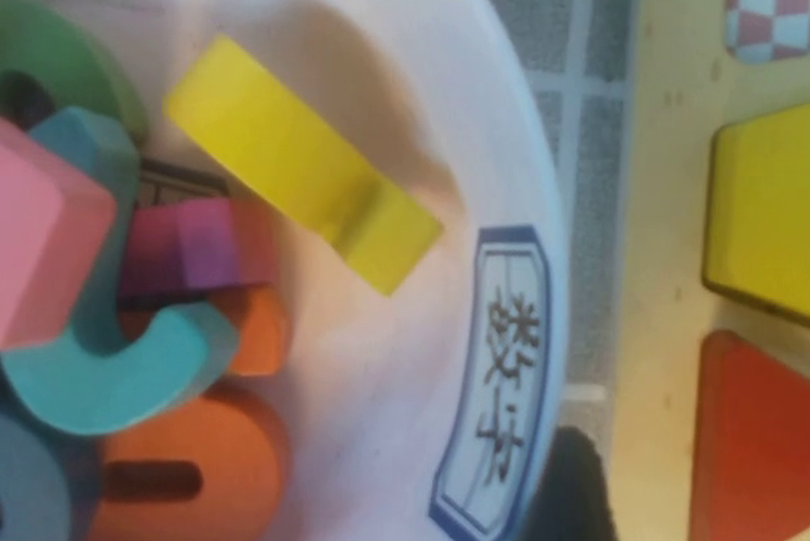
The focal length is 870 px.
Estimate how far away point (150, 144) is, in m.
0.130
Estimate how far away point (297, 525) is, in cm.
13.3
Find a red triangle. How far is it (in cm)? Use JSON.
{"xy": [786, 452], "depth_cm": 13.5}
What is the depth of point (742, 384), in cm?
13.4
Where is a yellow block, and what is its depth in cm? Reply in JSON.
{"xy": [228, 104], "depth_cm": 10.8}
